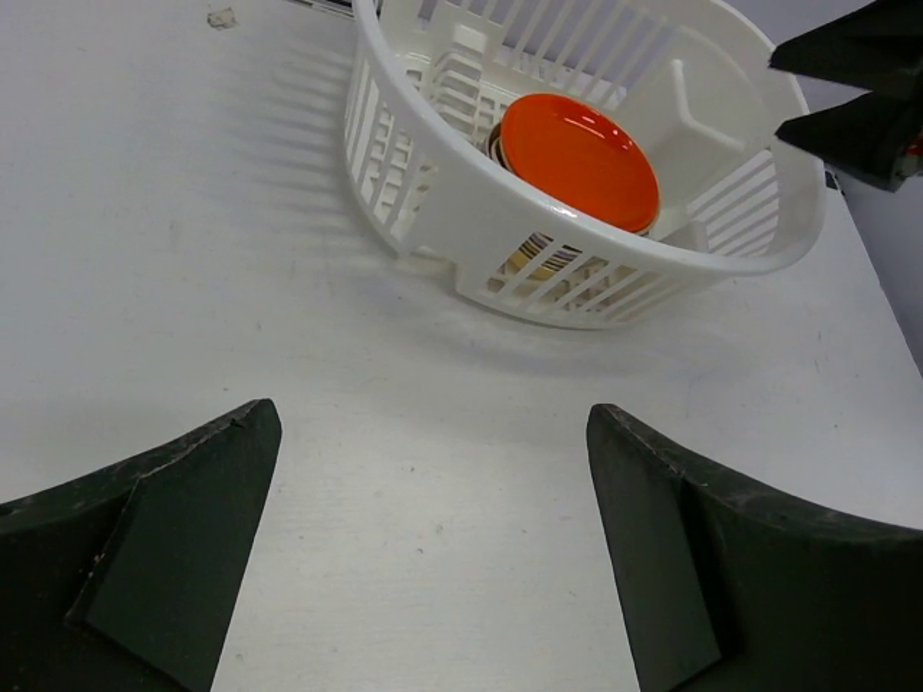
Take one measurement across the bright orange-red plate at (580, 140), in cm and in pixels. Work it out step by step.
Actual size ≈ 15.2 cm
Edge pixels: (503, 114), (658, 200)
Size in pixels = √((658 − 503)² + (200 − 114)²) = 177 px
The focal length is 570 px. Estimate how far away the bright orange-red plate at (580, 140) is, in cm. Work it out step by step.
Depth = focal length × actual size ÷ size in pixels = 570 × 15.2 ÷ 177 = 48.9 cm
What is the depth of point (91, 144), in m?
0.41
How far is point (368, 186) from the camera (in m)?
0.46
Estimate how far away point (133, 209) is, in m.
0.40
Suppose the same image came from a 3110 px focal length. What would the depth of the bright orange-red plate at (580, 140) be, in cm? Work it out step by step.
Depth = focal length × actual size ÷ size in pixels = 3110 × 15.2 ÷ 177 = 267.1 cm
